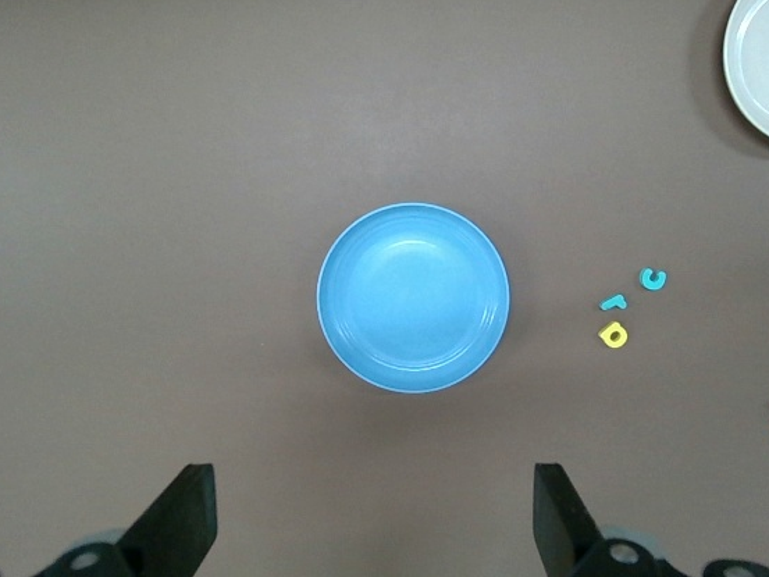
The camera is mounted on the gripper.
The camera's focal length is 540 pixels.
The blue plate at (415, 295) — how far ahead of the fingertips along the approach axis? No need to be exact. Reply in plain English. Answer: Something like 0.41 m.
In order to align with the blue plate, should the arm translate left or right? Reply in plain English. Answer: I'd say right.
